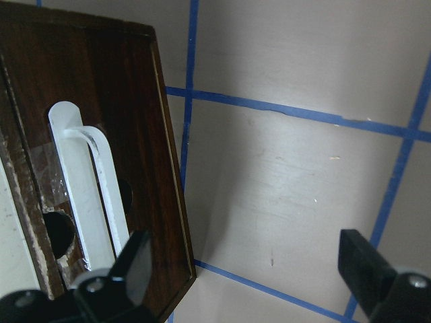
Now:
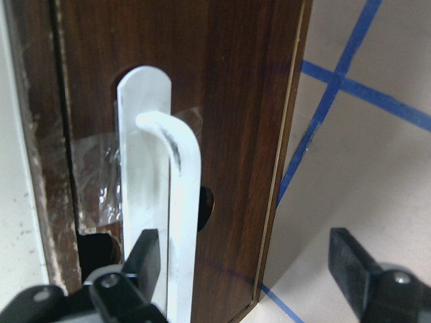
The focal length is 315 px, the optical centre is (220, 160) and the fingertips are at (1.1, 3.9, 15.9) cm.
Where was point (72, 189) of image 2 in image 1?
[33, 181]
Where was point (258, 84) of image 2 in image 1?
[138, 106]
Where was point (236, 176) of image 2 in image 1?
[143, 171]
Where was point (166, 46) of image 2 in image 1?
[70, 88]
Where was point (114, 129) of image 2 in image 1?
[51, 140]
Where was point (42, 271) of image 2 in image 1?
[23, 244]
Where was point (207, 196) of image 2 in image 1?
[126, 187]
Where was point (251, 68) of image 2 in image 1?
[129, 96]
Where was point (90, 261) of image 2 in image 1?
[54, 234]
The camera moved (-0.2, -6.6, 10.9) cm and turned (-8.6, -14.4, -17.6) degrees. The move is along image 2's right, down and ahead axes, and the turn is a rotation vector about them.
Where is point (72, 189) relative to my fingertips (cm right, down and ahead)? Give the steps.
In image 1: (33, 181)
Lens distortion: small
Corrected for the turn = (33, 181) rotated by (8.6, 14.4, 17.6) degrees = (134, 93)
Shift in y = 93 − 189 = -96 px
Pixels from centre = 93 − 160 = -67 px
Depth = (focal length × move down − pixels from centre × move ahead) ÷ shift = (315 × (-6.6) − (-67) × 10.9) ÷ (-96) = (-2079 − (-730.3)) ÷ (-96) = -1348.7 ÷ (-96) = 14.0 cm
Right of the camera = (x − centre x) × depth ÷ focal length = (72 − 220) × 14.0 ÷ 315 = -6.6 cm
Down from the camera = (y − centre y) × depth ÷ focal length = (189 − 160) × 14.0 ÷ 315 = 1.3 cm
From the fingertips = (right, down, depth) − fingertips = (-6.6, 1.3, 14.0) − (1.1, 3.9, 15.9) = (-7.7, -2.6, -1.9) cm
Between the fingers? no
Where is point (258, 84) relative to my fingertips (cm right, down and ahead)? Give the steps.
In image 1: (138, 106)
Lens distortion: small
Corrected for the turn = (138, 106) rotated by (8.6, 14.4, 17.6) degrees = (244, 47)
Shift in y = 47 − 84 = -37 px
Pixels from centre = 47 − 160 = -113 px
Depth = (focal length × move down − pixels from centre × move ahead) ÷ shift = (315 × (-6.6) − (-113) × 10.9) ÷ (-37) = (-2079 − (-1231.7)) ÷ (-37) = -847.3 ÷ (-37) = 22.9 cm
Right of the camera = (x − centre x) × depth ÷ focal length = (258 − 220) × 22.9 ÷ 315 = 2.8 cm
Down from the camera = (y − centre y) × depth ÷ focal length = (84 − 160) × 22.9 ÷ 315 = -5.5 cm
From the fingertips = (right, down, depth) − fingertips = (2.8, -5.5, 22.9) − (1.1, 3.9, 15.9) = (1.7, -9.4, 7.0) cm
Between the fingers? no
